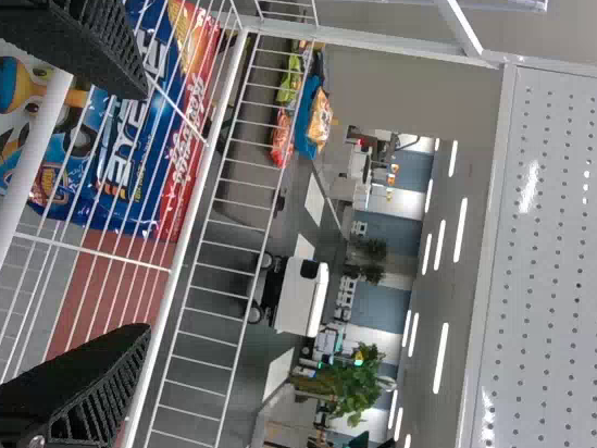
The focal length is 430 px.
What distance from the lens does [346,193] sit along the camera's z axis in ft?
26.400

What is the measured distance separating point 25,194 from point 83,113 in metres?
0.180

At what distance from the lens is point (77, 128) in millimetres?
430

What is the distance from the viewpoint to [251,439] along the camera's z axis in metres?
5.455

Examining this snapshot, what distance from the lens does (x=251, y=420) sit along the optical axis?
210.47 inches

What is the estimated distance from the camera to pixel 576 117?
0.481 m

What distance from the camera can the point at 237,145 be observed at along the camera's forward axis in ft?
3.723

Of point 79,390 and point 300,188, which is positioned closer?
point 79,390

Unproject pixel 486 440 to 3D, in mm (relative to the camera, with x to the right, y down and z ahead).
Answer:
(182, 210, 409)

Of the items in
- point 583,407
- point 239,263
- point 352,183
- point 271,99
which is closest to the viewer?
point 583,407

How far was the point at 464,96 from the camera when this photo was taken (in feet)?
5.999

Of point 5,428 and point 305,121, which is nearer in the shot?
point 5,428

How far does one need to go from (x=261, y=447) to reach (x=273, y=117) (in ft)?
17.614

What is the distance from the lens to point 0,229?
27.4 centimetres

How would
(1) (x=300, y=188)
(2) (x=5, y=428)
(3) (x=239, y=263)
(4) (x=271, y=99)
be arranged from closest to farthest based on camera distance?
(2) (x=5, y=428)
(4) (x=271, y=99)
(3) (x=239, y=263)
(1) (x=300, y=188)

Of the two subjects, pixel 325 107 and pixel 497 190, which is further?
pixel 325 107

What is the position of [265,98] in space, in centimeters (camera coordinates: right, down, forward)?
(-9.6, -37.7, 127.5)

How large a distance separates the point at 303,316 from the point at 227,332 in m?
0.705

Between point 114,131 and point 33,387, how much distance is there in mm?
379

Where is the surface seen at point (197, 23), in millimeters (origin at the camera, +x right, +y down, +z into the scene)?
(-116, -232, 490)

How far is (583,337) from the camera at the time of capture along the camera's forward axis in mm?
427

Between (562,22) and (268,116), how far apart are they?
1244 millimetres

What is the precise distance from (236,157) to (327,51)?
0.926m
